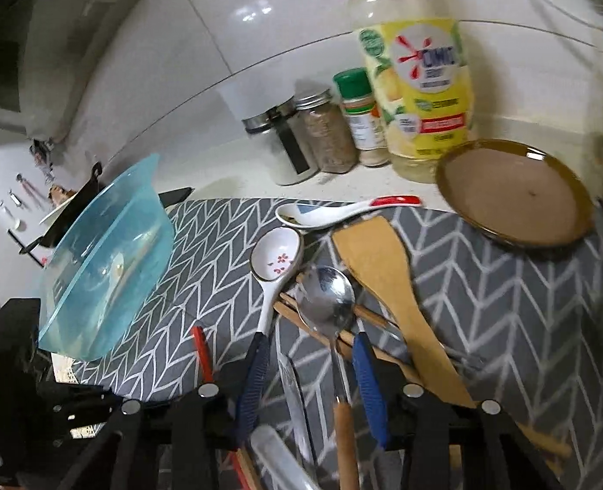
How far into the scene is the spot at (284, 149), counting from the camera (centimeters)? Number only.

29.8

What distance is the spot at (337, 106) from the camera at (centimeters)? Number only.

26.3

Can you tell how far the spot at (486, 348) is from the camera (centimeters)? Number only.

12.2

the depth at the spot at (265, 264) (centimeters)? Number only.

22.8

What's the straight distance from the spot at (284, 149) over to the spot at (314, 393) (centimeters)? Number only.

25.6

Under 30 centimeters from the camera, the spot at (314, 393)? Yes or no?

yes

